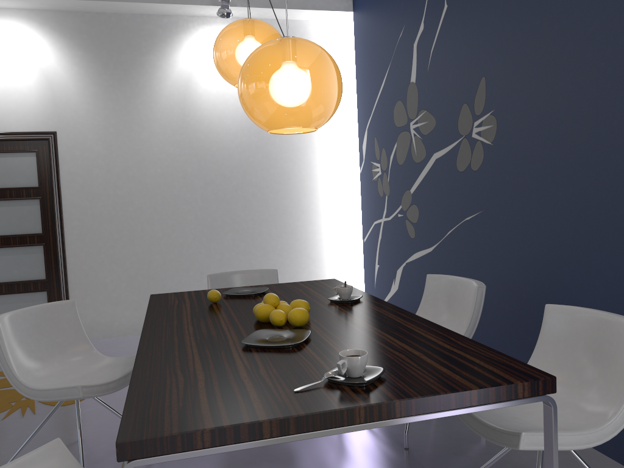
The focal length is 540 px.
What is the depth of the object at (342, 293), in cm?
267.5
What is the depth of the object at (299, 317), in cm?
216.8
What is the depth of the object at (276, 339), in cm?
196.8
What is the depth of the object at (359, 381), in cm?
152.2
